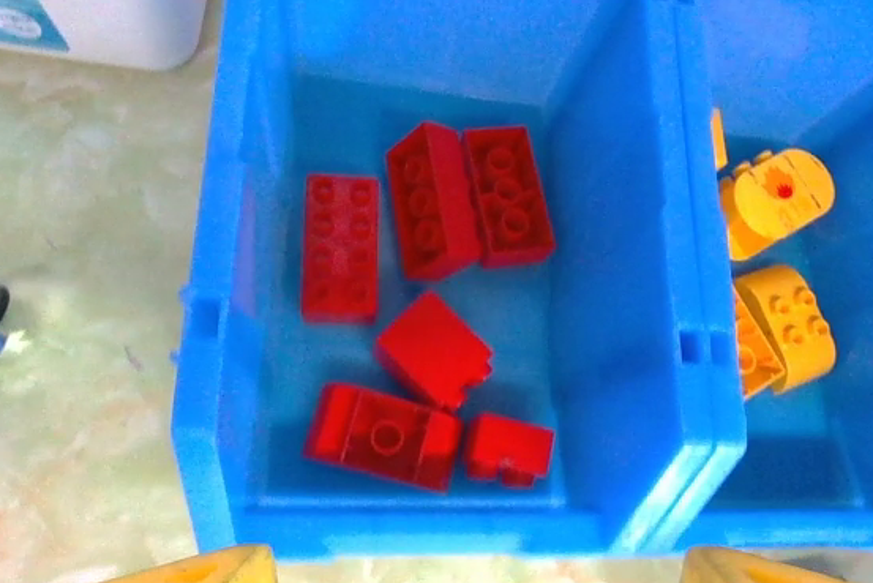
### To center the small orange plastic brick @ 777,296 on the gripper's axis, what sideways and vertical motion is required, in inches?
Right by 5.9 inches and down by 2.3 inches

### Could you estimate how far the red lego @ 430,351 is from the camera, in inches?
Approximately 10.0 inches

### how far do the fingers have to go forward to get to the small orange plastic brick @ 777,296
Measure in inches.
Approximately 8.6 inches

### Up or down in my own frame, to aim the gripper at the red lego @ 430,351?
Down

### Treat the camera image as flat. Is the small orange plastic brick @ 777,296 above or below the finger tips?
Above

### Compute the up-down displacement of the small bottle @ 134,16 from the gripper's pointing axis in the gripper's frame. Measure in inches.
Up by 2.6 inches

